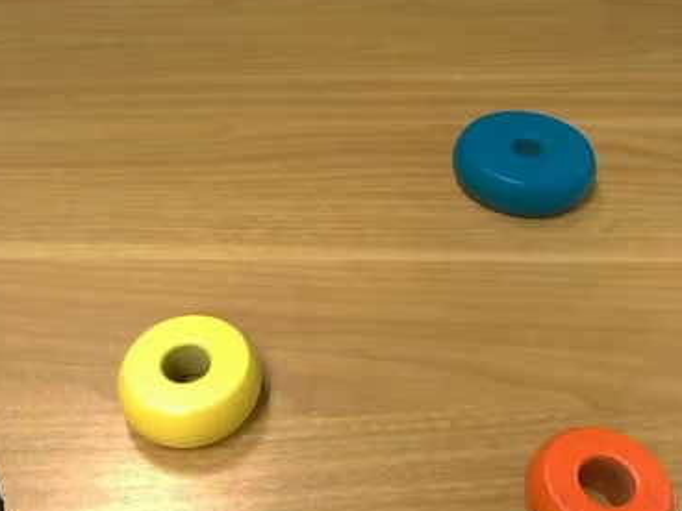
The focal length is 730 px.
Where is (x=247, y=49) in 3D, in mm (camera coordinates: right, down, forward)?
(-58, -128, 448)

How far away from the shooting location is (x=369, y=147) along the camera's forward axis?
1.226ft

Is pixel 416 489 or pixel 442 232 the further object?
pixel 442 232

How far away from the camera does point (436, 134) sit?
1.260 ft

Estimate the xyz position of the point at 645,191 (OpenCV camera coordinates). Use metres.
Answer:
(0.148, -0.031, 0.351)

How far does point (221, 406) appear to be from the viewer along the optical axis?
23.3cm

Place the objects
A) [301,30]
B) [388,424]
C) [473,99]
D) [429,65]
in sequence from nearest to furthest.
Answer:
[388,424] < [473,99] < [429,65] < [301,30]

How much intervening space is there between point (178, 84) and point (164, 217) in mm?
120

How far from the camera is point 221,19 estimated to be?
18.82 inches

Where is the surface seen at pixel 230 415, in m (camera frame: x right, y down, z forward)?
(-0.036, 0.052, 0.236)

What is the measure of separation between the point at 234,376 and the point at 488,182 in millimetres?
155

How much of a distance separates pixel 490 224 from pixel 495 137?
4.6cm

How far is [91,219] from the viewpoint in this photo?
0.327 meters

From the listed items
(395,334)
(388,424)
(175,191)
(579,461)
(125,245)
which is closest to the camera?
(579,461)

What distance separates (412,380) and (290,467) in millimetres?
56

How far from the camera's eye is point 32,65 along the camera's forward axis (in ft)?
1.406

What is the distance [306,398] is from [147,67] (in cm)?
25.9

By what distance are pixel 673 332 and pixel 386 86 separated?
0.701 feet

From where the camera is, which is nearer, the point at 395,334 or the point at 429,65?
the point at 395,334

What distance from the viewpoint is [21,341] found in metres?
0.273

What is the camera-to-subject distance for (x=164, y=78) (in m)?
0.421

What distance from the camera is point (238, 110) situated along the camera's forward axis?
1.302 ft

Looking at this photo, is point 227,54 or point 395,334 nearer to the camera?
point 395,334
